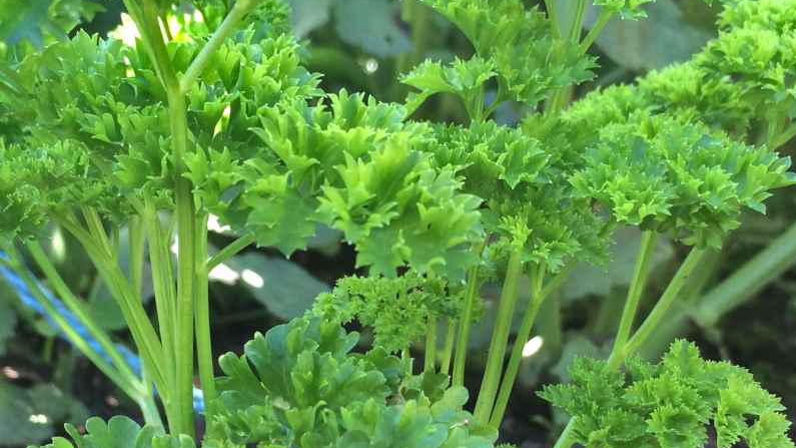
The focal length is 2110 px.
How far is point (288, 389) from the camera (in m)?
0.420
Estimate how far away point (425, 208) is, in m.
0.379
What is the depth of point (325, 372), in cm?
40.9
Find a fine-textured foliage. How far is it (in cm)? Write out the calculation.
Location: (672, 416)
Edges: (546, 395), (786, 425)
Apparent size = √((786 − 546)² + (425 − 395)²) = 242 px
Actual size ≈ 5.0 cm
Distance = focal length × actual size / apparent size = 2110 × 5.0 / 242 = 43.6 cm
